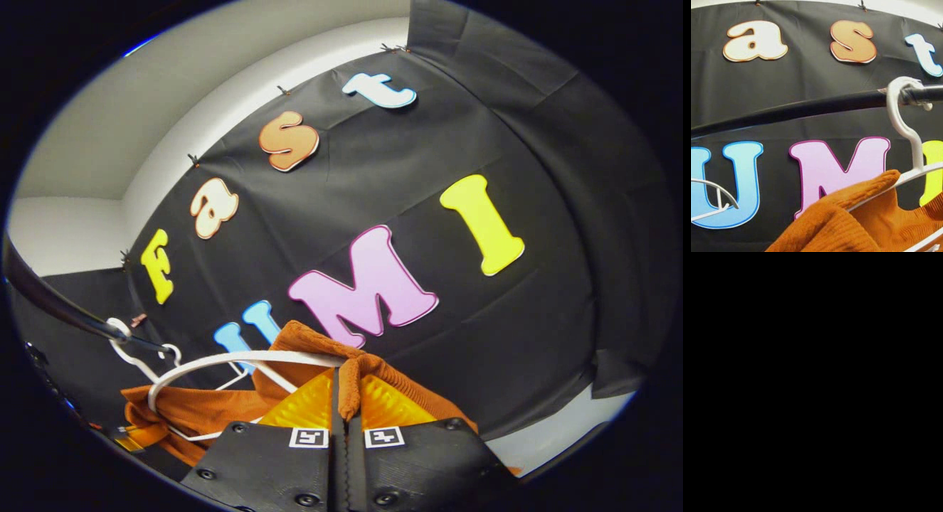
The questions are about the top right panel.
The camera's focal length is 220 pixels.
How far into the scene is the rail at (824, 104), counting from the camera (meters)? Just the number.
0.216
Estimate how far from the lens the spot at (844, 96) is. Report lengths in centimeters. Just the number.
21.1
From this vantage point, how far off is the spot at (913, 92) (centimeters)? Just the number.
18.3
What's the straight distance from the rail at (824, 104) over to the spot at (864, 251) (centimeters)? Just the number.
15.7
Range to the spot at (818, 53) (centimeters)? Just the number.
85.4
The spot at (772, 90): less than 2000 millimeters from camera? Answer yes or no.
Yes.
